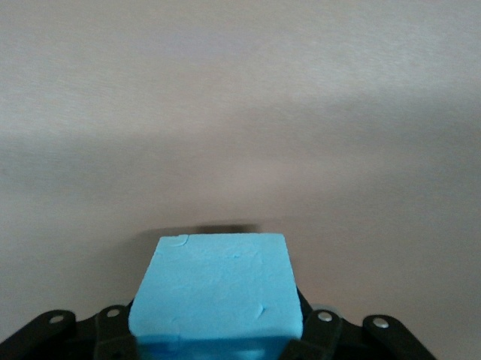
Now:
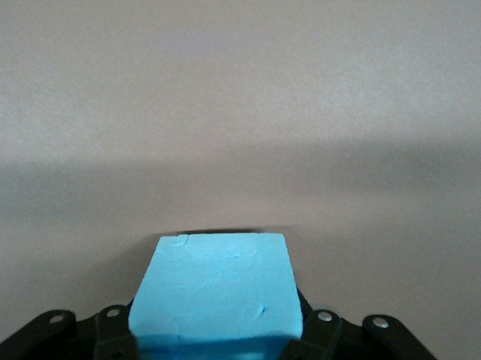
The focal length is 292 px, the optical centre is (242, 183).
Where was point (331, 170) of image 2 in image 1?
[393, 147]
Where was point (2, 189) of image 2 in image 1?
[86, 181]
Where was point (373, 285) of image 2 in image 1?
[430, 253]
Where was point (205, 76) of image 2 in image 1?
[270, 61]
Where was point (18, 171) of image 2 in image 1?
[98, 164]
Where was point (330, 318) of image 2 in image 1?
on the gripper
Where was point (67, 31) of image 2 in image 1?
[135, 24]
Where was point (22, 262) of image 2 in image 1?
[108, 246]
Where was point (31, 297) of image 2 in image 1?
[119, 277]
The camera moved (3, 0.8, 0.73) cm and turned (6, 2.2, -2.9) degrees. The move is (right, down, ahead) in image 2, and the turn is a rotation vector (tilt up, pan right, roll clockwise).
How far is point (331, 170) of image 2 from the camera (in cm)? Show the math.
Same point in image 1: (393, 147)
Lens distortion: small
With the camera's turn undone = (393, 147) rotated by (-6, -2.2, 2.9) degrees = (379, 185)
Shift in x = 379 - 331 = 48 px
Pixels from centre = 379 - 242 = 137 px
Depth = (focal length · move right - pixels from centre · move ahead) / shift = (292 · 3 - 137 · 0.73) / 48 = (876 - 100.01) / 48 = 775.99 / 48 = 16.2 cm
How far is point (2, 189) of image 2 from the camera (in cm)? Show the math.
Same point in image 1: (86, 181)
Lens distortion: small
With the camera's turn undone = (86, 181) rotated by (-6, -2.2, 2.9) degrees = (70, 204)
Shift in x = 70 - 2 = 68 px
Pixels from centre = 70 - 242 = -172 px
Depth = (focal length · move right - pixels from centre · move ahead) / shift = (292 · 3 - (-172) · 0.73) / 68 = (876 - (-125.56)) / 68 = 1001.56 / 68 = 14.7 cm
